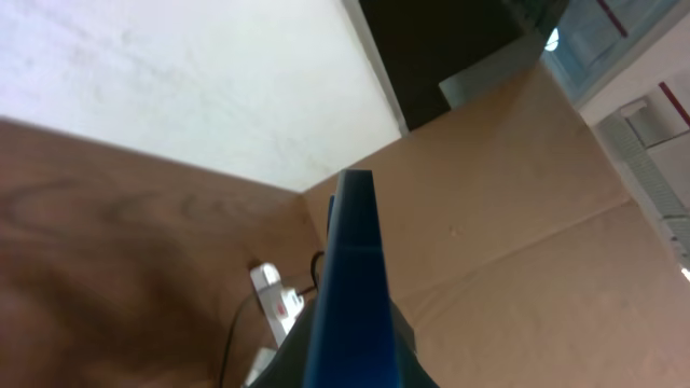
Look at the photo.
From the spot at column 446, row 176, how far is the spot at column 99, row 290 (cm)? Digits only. 80.6
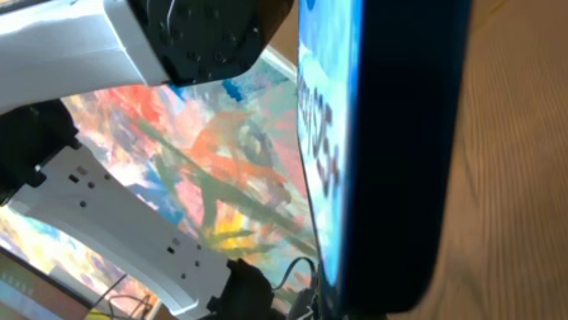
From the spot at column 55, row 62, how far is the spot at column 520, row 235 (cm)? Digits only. 37.4
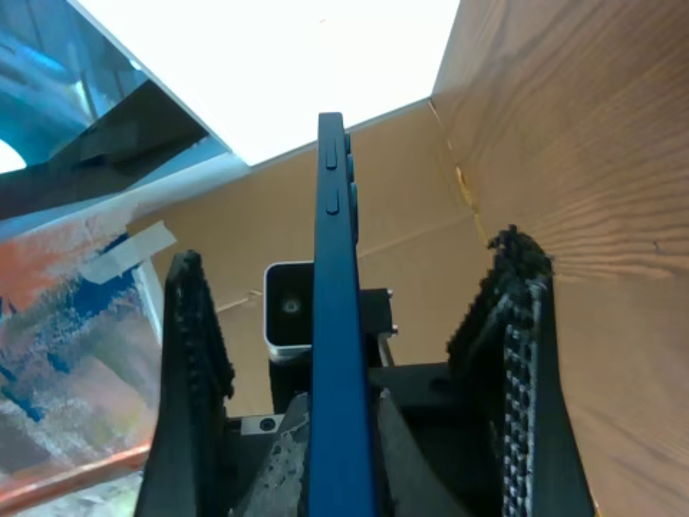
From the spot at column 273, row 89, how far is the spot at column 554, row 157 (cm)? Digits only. 37.5
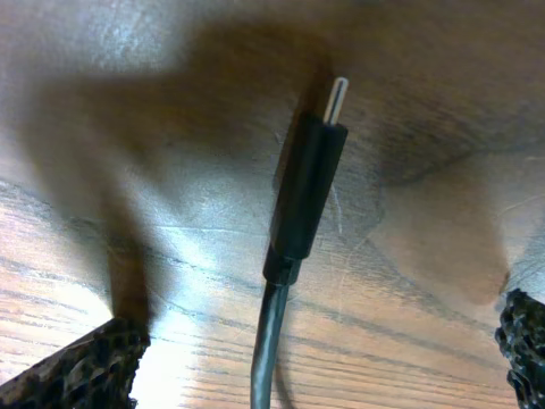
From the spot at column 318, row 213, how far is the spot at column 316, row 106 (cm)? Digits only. 1.9
